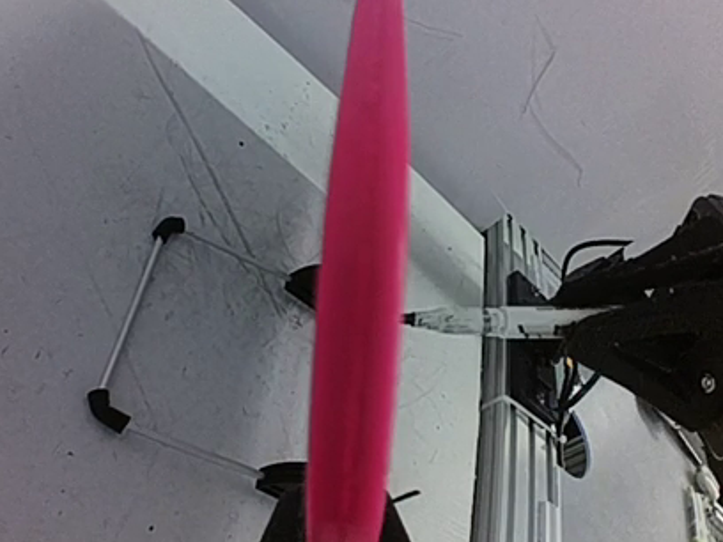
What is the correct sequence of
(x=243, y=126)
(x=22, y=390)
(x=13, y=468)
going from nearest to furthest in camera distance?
(x=13, y=468), (x=22, y=390), (x=243, y=126)

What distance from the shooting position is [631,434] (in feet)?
2.470

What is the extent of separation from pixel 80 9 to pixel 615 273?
455mm

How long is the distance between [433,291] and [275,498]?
1.005 ft

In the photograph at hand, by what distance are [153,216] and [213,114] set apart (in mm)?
144

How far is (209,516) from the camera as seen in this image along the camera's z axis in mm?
301

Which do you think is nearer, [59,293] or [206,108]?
[59,293]

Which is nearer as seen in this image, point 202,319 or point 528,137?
point 202,319

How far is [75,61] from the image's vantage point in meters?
0.399

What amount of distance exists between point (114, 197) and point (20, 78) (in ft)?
0.362

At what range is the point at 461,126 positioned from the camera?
27.76 inches

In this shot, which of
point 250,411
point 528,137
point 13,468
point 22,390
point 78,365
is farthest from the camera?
point 528,137

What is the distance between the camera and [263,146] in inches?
20.41

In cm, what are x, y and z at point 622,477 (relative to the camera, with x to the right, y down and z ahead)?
(32.0, 25.9, 67.1)

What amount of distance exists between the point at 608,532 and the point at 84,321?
1.831 feet

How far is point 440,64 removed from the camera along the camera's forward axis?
0.665 metres

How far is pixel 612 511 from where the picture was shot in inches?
23.89

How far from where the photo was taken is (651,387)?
197mm

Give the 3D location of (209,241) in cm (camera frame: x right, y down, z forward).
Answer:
(-10.5, -1.9, 41.1)

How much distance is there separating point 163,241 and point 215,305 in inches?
2.11

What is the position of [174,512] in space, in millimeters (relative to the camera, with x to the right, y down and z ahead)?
(-95, 127, 288)

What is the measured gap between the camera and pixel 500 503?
1.524 feet

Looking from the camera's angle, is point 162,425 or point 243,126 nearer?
point 162,425
